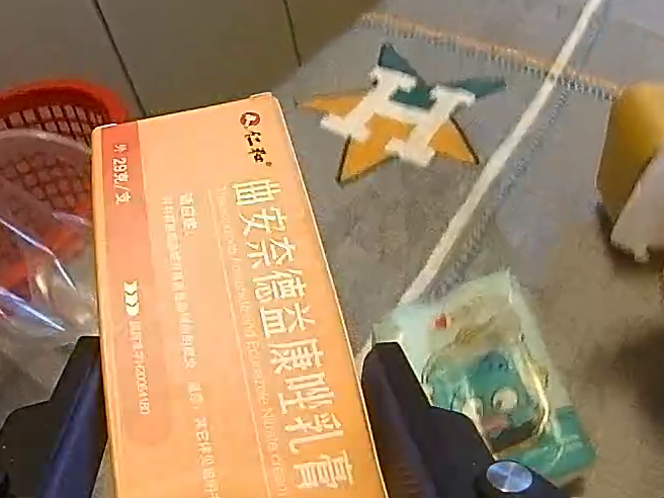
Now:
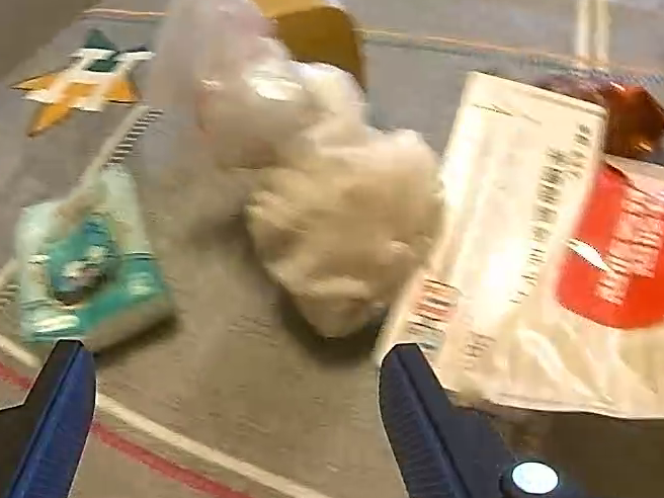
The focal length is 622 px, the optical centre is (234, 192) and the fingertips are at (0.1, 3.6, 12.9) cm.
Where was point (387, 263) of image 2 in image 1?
out of view
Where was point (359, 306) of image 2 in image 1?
out of view
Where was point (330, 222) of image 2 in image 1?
out of view
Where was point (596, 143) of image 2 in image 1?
out of view
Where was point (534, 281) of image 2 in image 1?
out of view
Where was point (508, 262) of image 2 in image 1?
out of view
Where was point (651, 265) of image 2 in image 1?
out of view
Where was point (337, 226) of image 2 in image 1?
out of view
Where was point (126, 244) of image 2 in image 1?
[546, 393]
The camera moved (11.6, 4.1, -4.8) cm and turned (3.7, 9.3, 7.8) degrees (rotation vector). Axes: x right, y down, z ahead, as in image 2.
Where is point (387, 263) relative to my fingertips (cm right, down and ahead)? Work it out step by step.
Same point in image 1: out of view, so can't triangulate
Depth by eye ≈ 17.9 cm
Right of the camera = (x - centre x) · depth / focal length = (387 - 234) · 17.9 / 622 = 4.4 cm
Down from the camera = (y - centre y) · depth / focal length = (263 - 192) · 17.9 / 622 = 2.0 cm
Offset = (right, down, depth) - fingertips = (4.4, 2.0, 17.9) - (0.1, 3.6, 12.9) = (4.3, -1.6, 5.0) cm
Between the fingers? no
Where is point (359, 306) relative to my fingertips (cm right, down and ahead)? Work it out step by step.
Same point in image 1: out of view, so can't triangulate
Depth by eye ≈ 18.2 cm
Right of the camera ≈ 3.8 cm
Down from the camera ≈ 3.4 cm
Offset = (right, down, depth) - fingertips = (3.8, 3.4, 18.2) - (0.1, 3.6, 12.9) = (3.7, -0.2, 5.3) cm
Between the fingers? no
